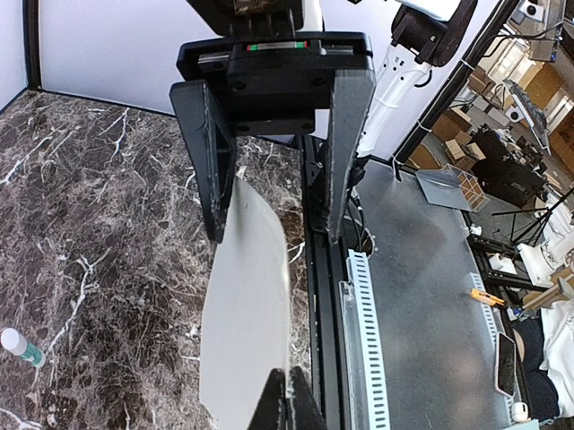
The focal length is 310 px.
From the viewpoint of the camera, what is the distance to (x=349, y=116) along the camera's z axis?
0.434ft

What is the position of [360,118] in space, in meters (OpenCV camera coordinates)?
(0.037, -0.044, 0.132)

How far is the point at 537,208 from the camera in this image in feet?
9.800

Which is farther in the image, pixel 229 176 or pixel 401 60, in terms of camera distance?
pixel 401 60

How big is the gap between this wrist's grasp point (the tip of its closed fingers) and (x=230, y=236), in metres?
0.080

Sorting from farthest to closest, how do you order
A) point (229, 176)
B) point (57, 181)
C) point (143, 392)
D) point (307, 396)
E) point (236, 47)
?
point (57, 181) > point (143, 392) > point (229, 176) > point (236, 47) > point (307, 396)

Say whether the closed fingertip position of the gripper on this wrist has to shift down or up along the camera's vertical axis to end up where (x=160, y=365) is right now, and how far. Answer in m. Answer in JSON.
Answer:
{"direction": "down", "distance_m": 0.131}

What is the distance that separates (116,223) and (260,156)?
335 mm

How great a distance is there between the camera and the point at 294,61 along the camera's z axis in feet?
0.441

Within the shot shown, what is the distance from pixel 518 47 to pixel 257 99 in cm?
510.2

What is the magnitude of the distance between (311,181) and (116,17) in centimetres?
56.6

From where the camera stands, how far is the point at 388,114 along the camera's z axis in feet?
1.488

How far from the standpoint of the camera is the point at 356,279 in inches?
20.66

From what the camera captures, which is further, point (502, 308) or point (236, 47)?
point (502, 308)

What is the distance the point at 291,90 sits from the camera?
0.148 m

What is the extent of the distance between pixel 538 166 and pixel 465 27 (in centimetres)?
399.5

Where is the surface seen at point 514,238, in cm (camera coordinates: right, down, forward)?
(247.0, 23.6, 258.9)

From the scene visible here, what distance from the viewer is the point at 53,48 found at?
0.531 metres

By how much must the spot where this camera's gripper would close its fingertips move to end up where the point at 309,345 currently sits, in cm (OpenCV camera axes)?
(4.1, 13.4, 32.9)

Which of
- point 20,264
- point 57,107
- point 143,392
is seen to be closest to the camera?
point 143,392

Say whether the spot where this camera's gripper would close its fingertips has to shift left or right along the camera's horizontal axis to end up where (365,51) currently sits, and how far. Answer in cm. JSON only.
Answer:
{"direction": "right", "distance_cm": 4.1}

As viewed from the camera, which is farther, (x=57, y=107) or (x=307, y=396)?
(x=57, y=107)

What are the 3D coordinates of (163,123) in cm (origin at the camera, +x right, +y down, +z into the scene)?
(-25.0, -20.1, 61.3)

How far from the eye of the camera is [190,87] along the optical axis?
13.6 centimetres

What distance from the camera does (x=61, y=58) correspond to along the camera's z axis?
55.2 cm

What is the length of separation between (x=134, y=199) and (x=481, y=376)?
29.11 inches

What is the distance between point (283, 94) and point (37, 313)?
39.8 centimetres
